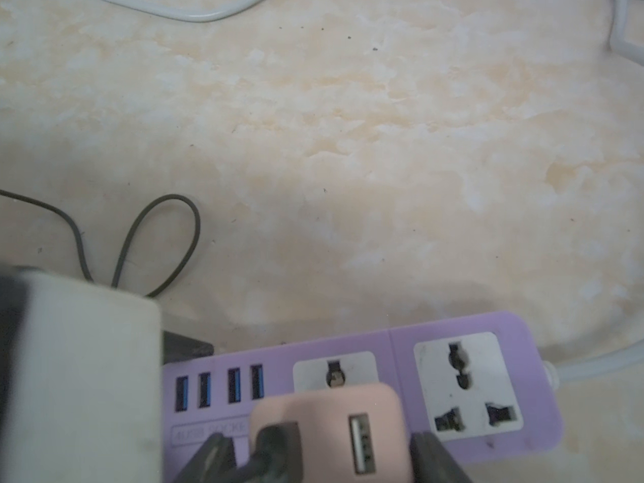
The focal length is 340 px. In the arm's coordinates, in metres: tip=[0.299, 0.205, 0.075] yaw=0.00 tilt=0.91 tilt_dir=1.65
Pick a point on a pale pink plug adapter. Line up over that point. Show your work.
Pale pink plug adapter: pixel (357, 467)
Where the gripper would land: (322, 432)
Gap right in the picture ≈ 0.009 m
Gap up in the picture ≈ -0.006 m
Picture right, in the arm's axes = (cos(yaw), sin(yaw)) = (cos(0.00), sin(0.00)) = (1.000, 0.000)
Picture up, in the arm's axes = (-sin(yaw), cos(yaw)) = (0.000, 1.000)
Move = gap right × picture right + gap up × picture up = 0.009 × (1.000, 0.000) + (-0.006) × (0.000, 1.000) = (0.009, -0.006) m
Target = tip + move = (0.299, 0.205) + (0.009, -0.006) = (0.308, 0.199) m
Length of the move = √(0.009² + (-0.006)²) = 0.011 m
Already lined up (within 0.02 m)? 0.011 < 0.02, so yes
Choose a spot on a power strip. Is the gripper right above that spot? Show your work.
Power strip: pixel (465, 373)
Where the gripper would land: (322, 432)
Gap right in the picture ≈ 0.048 m
Gap up in the picture ≈ 0.017 m
Picture right, in the arm's axes = (cos(yaw), sin(yaw)) = (cos(0.00), sin(0.00)) = (1.000, 0.000)
Picture up, in the arm's axes = (-sin(yaw), cos(yaw)) = (0.000, 1.000)
Move = gap right × picture right + gap up × picture up = 0.048 × (1.000, 0.000) + 0.017 × (0.000, 1.000) = (0.048, 0.017) m
Target = tip + move = (0.299, 0.205) + (0.048, 0.017) = (0.347, 0.222) m
Length of the move = √(0.048² + 0.017²) = 0.051 m
Lined up (within 0.02 m)? 0.051 ≥ 0.02, so no
